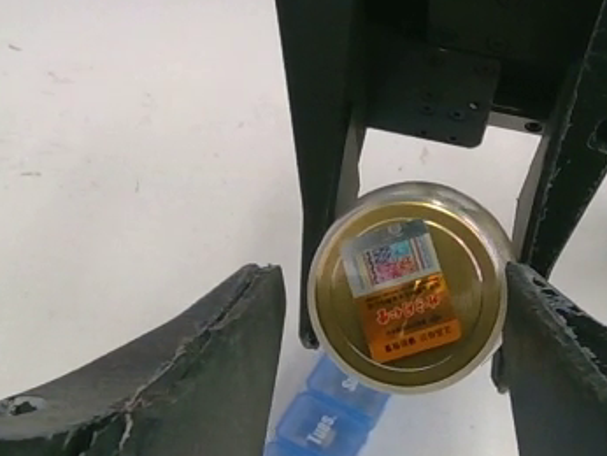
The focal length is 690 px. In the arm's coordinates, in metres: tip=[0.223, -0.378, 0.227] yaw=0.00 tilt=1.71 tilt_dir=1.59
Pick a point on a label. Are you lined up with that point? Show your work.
Label: at (406, 306)
Where the gripper would land, going straight down: (388, 281)
Gap right in the image ≈ 0.003 m
Gap up in the image ≈ -0.013 m
Image right, in the arm's axes = (cos(yaw), sin(yaw)) = (cos(0.00), sin(0.00)) = (1.000, 0.000)
Image up, in the arm's axes = (-sin(yaw), cos(yaw)) = (0.000, 1.000)
Move = gap right × image right + gap up × image up = 0.003 × (1.000, 0.000) + (-0.013) × (0.000, 1.000) = (0.003, -0.013) m
New position = tip + move = (0.223, -0.378) + (0.003, -0.013) = (0.226, -0.391) m
Distance to move = √(0.003² + (-0.013)²) = 0.013 m
Lined up (within 0.02 m)? 0.013 < 0.02, so yes
